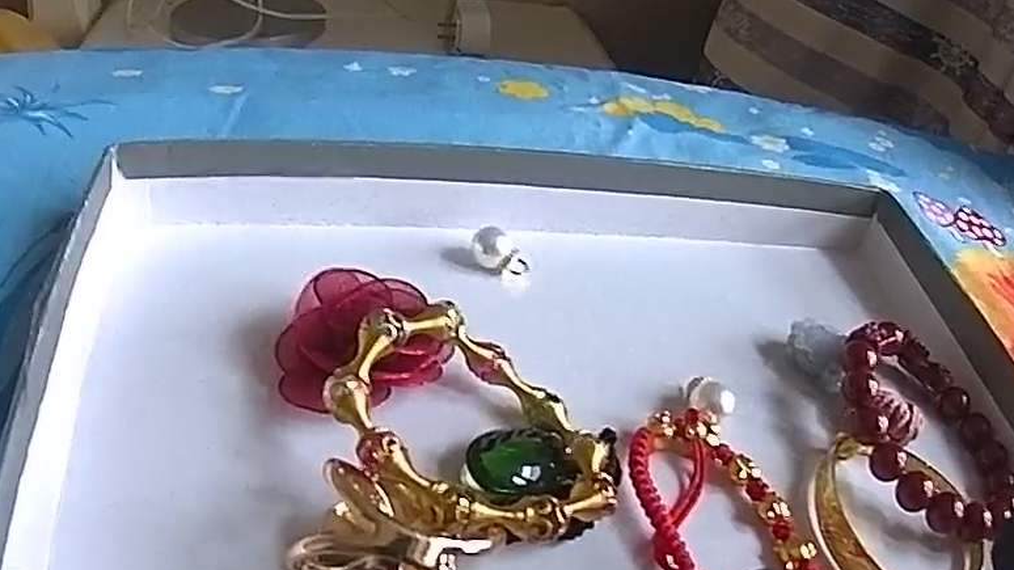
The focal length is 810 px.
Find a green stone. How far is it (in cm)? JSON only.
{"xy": [523, 463], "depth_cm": 19.4}
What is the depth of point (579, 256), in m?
0.27
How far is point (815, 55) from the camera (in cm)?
54.9
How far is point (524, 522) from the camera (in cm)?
16.6
